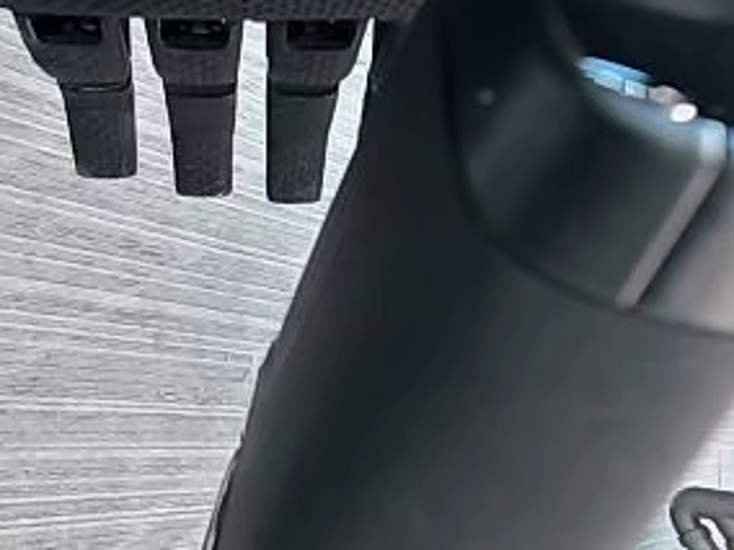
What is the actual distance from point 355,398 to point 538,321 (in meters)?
0.014

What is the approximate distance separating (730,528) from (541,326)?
4.257ft

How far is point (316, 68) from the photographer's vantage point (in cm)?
12.5

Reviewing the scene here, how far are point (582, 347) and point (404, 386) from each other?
0.038ft

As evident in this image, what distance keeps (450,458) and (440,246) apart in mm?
15

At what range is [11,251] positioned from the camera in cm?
67.7

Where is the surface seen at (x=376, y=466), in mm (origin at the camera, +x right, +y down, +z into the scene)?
(1, 14, 57)

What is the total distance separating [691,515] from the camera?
1.207 metres

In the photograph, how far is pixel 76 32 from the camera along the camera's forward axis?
0.116 metres

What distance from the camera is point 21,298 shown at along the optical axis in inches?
26.97

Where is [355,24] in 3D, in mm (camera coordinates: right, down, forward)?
(-2, -38, 114)

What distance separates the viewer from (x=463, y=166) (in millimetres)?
48

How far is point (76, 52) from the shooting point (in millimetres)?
121

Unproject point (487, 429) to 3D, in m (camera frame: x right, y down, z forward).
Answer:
(0.008, 0.010, 0.053)

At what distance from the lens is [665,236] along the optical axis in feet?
0.154

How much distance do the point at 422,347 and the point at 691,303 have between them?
16 mm

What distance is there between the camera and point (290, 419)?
62mm
